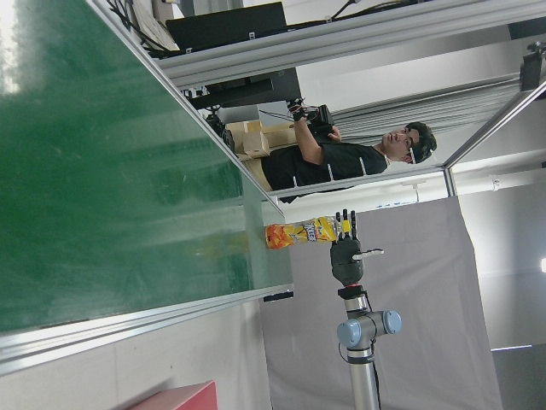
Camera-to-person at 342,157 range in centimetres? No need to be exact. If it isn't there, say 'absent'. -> approx. 188 cm
